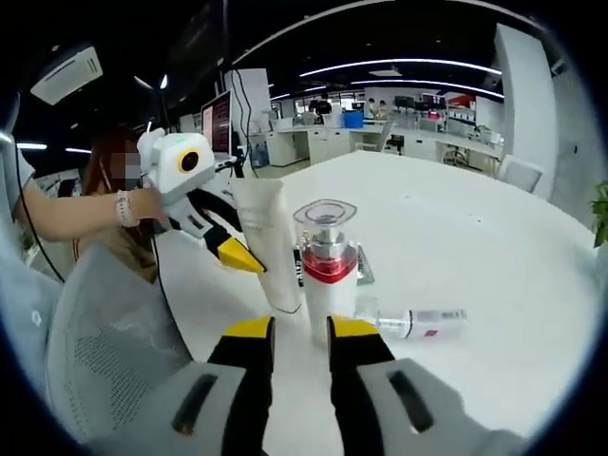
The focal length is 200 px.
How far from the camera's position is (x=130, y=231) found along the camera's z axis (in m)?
0.465

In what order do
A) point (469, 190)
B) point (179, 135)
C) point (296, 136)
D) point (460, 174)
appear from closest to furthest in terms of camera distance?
point (179, 135), point (469, 190), point (460, 174), point (296, 136)

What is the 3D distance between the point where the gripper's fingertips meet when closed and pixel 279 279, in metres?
0.075

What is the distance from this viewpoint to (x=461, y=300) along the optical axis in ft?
0.696

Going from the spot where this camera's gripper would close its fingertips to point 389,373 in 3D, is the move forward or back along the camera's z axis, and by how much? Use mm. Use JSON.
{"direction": "back", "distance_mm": 81}

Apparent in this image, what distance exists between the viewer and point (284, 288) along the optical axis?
20.1 centimetres

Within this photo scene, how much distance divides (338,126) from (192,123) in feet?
13.207

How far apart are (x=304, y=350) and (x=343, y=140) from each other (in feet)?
9.053

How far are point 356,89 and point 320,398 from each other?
257.10 inches

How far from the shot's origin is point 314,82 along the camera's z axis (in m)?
4.736

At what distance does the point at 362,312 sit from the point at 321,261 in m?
0.114

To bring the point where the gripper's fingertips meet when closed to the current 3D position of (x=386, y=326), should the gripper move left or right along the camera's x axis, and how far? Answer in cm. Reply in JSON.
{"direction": "right", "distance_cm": 8.2}

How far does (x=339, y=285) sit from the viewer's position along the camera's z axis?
15.0cm

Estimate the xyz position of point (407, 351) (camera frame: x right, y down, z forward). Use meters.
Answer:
(0.123, 0.145, 0.178)

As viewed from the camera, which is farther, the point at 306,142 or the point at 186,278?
the point at 306,142

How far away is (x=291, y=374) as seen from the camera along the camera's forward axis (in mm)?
179

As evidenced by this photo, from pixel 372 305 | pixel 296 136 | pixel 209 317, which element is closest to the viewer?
pixel 372 305

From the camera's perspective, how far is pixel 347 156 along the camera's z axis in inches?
39.11

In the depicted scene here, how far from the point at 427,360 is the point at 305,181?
0.647m

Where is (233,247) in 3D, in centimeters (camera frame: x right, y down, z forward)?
(-6.7, 1.9, 18.5)

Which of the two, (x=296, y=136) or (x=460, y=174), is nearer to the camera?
(x=460, y=174)

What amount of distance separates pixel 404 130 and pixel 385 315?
299.4 cm

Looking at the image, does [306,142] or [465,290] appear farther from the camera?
[306,142]

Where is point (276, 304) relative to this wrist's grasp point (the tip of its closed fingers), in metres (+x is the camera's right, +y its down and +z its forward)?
(-0.040, 0.032, 0.089)

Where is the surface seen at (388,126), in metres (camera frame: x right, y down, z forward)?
(0.937, -1.105, 1.843)

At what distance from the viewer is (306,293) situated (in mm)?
172

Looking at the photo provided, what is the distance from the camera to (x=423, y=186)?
568 mm
